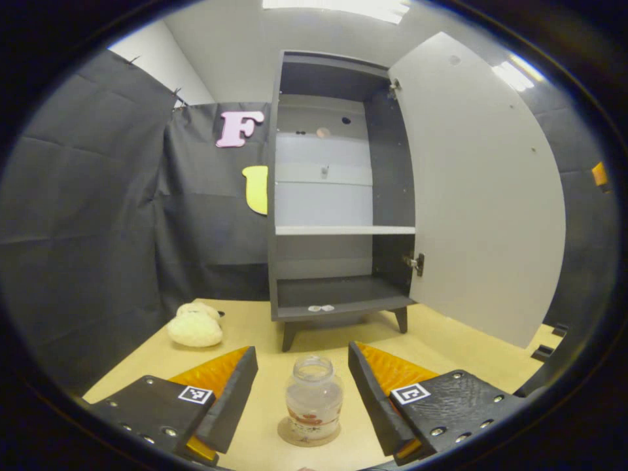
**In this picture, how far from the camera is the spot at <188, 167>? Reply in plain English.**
The spot at <188, 167> is at a depth of 879 millimetres.

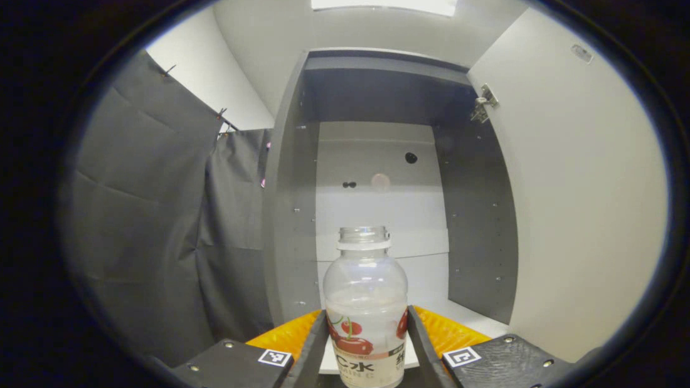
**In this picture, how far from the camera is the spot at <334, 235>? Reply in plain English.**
The spot at <334, 235> is at a depth of 468 millimetres.

